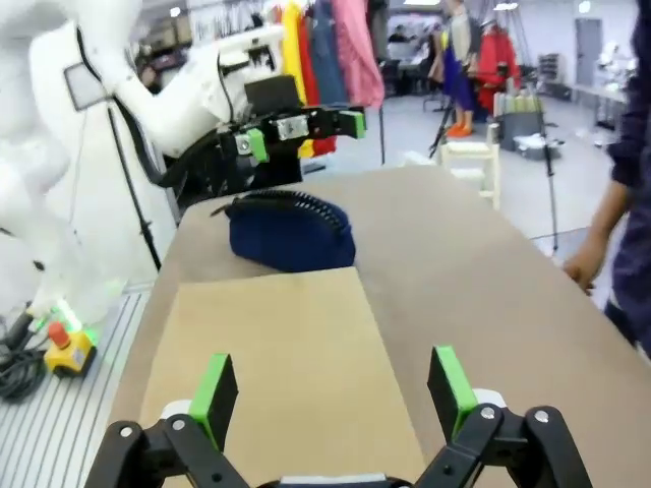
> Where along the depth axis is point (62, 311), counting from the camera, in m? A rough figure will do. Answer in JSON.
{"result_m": 0.59}
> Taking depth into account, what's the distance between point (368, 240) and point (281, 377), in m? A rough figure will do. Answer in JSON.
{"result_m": 0.35}
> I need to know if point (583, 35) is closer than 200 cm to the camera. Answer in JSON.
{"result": false}
